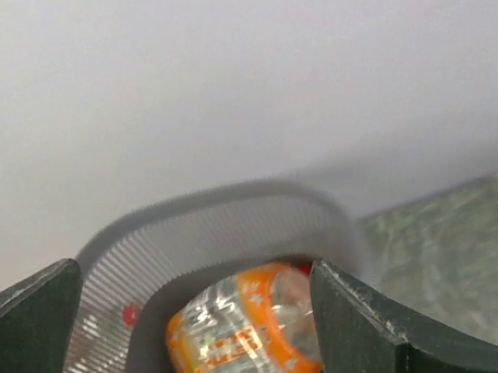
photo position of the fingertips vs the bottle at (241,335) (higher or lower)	Higher
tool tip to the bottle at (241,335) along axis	9.8 centimetres
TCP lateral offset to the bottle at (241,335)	Right 2.9 centimetres
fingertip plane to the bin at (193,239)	17.3 centimetres
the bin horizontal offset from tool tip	Left 1.3 centimetres
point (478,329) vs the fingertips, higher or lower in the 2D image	Lower
